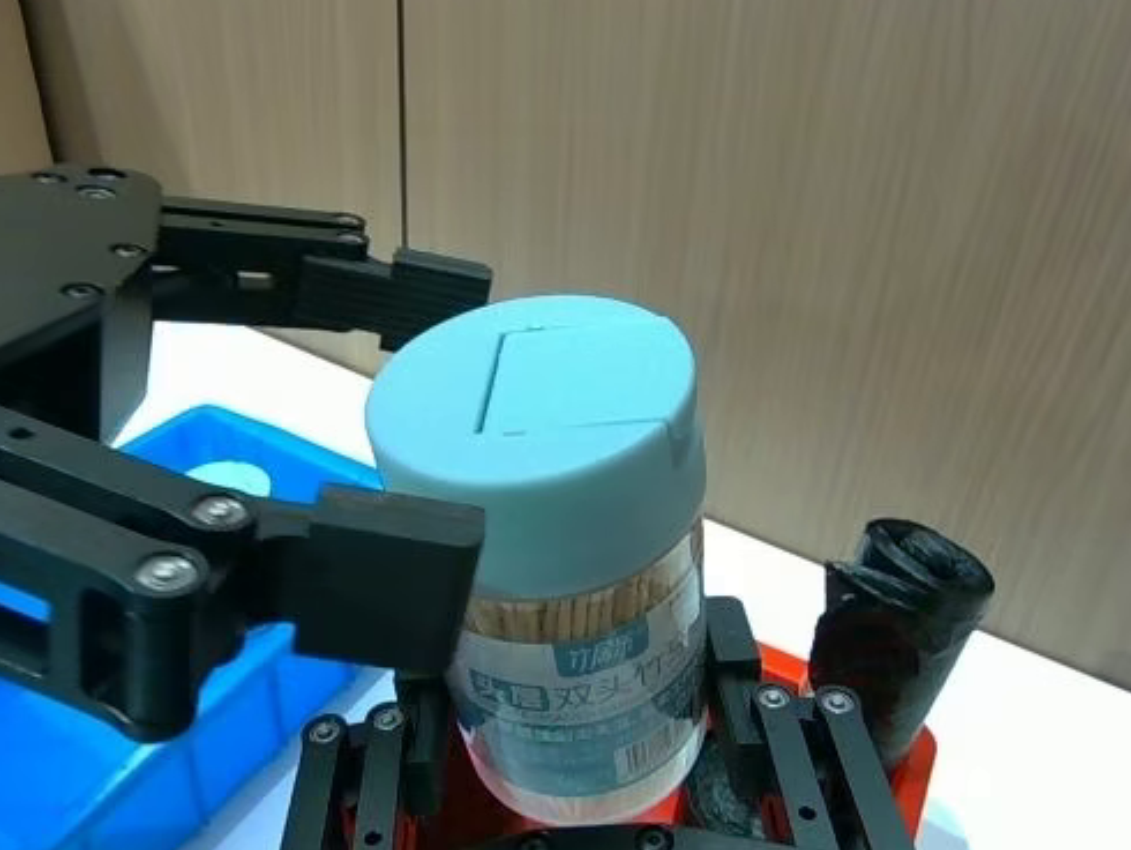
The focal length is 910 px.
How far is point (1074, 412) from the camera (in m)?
0.45
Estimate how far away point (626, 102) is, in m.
0.52
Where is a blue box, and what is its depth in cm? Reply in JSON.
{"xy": [93, 816], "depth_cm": 31.3}
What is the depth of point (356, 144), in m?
0.64
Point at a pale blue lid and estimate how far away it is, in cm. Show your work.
Location: (545, 409)
Endpoints: (380, 465), (699, 430)
Size in pixels = sqrt((699 - 380)^2 + (465 - 430)^2) = 321 px
Actual size: about 4.1 cm
Depth = focal length * actual size / size in pixels = 910 * 4.1 / 321 = 11.6 cm
